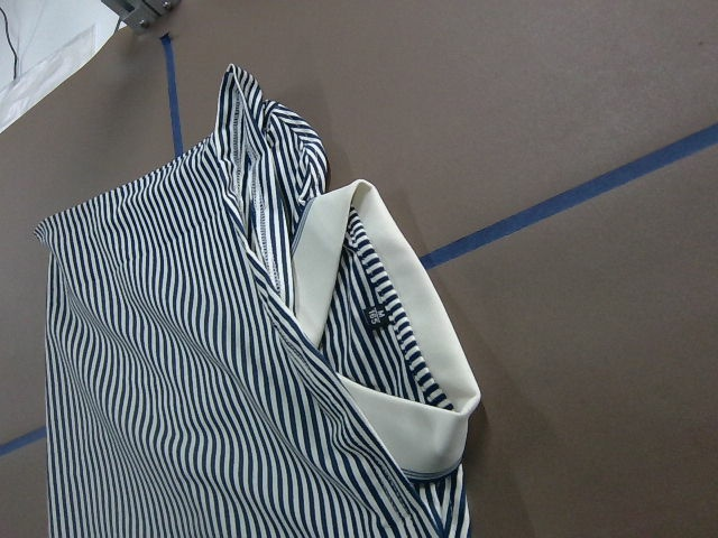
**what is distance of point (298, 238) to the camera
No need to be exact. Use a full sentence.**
The distance between the camera and point (298, 238) comes out to 0.35m.

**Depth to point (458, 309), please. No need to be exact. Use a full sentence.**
From the viewpoint of this photo, point (458, 309) is 0.30m away.

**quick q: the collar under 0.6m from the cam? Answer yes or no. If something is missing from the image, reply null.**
yes

